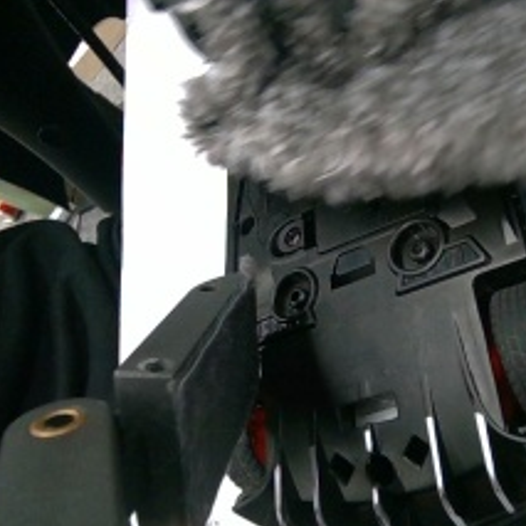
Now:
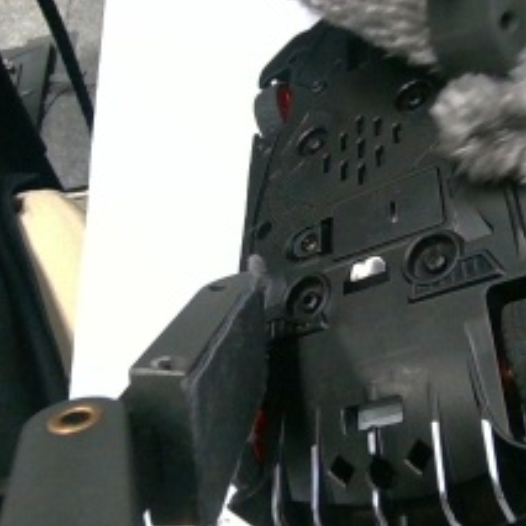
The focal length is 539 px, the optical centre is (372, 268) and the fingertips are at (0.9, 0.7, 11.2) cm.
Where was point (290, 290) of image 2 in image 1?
[277, 286]
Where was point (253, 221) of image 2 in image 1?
[235, 215]
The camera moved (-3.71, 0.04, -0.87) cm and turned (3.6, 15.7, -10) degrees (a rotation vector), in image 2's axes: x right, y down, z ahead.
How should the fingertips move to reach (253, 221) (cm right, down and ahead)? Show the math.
Same point in image 1: (235, 215)
Lens distortion: small
With the camera's turn undone = (235, 215) rotated by (-3.6, -15.7, 10) degrees = (74, 206)
Shift in x = 74 - 253 = -179 px
Pixels from centre = 74 - 372 = -298 px
Depth = (focal length · move right - pixels from centre · move ahead) / shift = (539 · (-3.71) - (-298) · (-0.87)) / (-179) = (-1999.69 - 259.26) / (-179) = -2258.95 / (-179) = 12.6 cm
Right of the camera = (x - centre x) · depth / focal length = (253 - 372) · 12.6 / 539 = -2.8 cm
Down from the camera = (y - centre y) · depth / focal length = (221 - 268) · 12.6 / 539 = -1.1 cm
From the fingertips = (right, down, depth) - fingertips = (-2.8, -1.1, 12.6) - (0.9, 0.7, 11.2) = (-3.7, -1.8, 1.4) cm
Between the fingers? no
